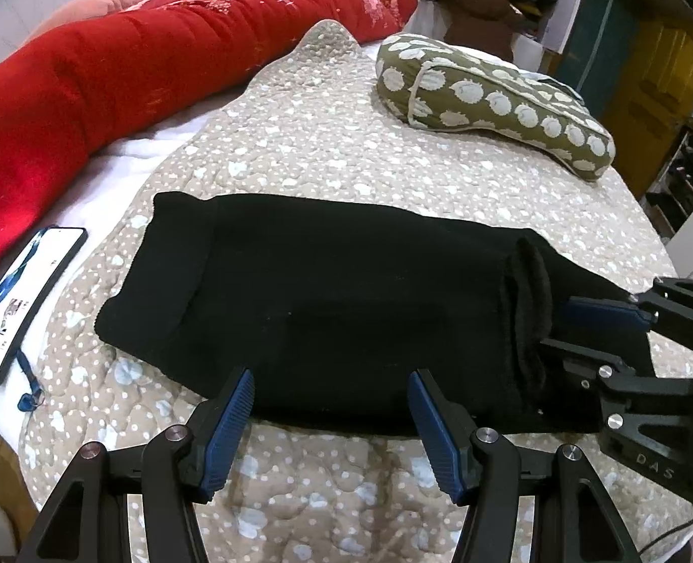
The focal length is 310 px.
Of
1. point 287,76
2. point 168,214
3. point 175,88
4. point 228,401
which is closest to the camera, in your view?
point 228,401

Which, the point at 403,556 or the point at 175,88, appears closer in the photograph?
the point at 403,556

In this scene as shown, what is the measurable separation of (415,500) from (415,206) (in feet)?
0.730

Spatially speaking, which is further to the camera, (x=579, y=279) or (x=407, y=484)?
(x=579, y=279)

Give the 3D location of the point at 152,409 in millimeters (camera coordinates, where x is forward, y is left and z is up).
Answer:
(128, 100, -65)

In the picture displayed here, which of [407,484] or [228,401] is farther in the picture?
[407,484]

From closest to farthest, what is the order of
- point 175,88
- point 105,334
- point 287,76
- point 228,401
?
1. point 228,401
2. point 105,334
3. point 175,88
4. point 287,76

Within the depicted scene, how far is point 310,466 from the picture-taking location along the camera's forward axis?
5.17 inches

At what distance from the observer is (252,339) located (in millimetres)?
145

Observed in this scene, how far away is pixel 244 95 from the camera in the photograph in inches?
13.69

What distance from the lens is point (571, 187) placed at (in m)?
0.365

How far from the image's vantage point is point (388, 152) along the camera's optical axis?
31.5 cm

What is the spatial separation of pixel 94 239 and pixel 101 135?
13.1cm

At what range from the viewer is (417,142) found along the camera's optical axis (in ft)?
1.126

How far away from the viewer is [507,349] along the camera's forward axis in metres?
0.166

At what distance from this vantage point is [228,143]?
274 millimetres

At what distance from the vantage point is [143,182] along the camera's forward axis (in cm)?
24.7

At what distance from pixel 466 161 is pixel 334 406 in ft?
1.055

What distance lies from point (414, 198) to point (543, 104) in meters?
0.307

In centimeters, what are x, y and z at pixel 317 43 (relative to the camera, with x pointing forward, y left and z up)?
(42.8, 4.4, 42.3)

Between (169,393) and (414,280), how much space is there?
0.499 ft

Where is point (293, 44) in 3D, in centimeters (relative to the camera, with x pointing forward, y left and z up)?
(40.6, 8.1, 40.2)

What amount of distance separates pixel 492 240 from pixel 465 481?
0.613 feet
